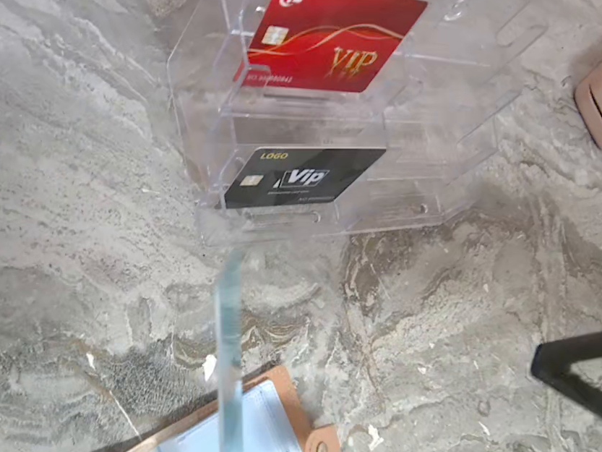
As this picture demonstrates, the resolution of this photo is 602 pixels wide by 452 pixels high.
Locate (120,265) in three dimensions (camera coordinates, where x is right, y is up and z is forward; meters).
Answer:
(-0.091, -0.019, 0.233)

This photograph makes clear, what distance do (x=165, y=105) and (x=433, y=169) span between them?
20.5 cm

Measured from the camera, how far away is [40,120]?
0.757 feet

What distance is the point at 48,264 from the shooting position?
21.3 centimetres

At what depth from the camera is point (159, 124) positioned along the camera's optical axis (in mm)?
267

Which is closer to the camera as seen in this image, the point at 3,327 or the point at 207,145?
the point at 3,327

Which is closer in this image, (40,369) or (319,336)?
(40,369)

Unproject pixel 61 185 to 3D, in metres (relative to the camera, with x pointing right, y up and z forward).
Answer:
(-0.118, 0.018, 0.227)

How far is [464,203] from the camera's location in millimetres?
401

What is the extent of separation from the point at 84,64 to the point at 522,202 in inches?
14.09

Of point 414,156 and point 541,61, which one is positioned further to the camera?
point 541,61

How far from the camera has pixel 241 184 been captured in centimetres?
25.6

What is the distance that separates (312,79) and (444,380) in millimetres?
206

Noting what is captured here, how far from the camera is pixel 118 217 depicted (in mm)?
239

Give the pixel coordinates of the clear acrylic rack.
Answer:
(449, 83)

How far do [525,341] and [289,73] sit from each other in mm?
281

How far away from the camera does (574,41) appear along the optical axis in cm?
56.8

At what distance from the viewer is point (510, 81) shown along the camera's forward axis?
474 millimetres
